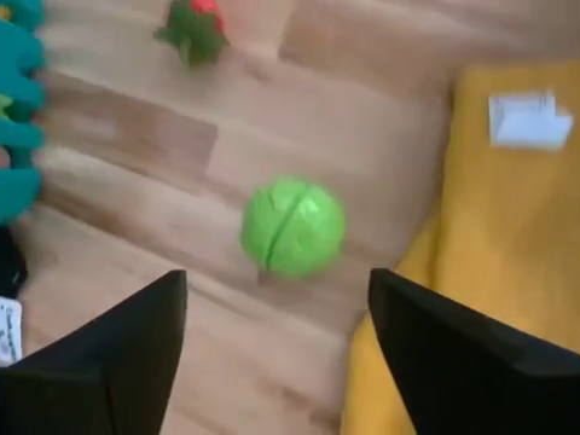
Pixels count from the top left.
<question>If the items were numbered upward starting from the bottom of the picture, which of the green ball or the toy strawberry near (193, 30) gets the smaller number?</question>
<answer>The green ball.</answer>
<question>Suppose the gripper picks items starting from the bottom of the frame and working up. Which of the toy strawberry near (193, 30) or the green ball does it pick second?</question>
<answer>The toy strawberry.</answer>
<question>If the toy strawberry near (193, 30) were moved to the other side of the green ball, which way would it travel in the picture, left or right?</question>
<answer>Right.</answer>
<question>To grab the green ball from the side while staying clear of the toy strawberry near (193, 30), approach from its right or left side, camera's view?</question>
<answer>Right.</answer>
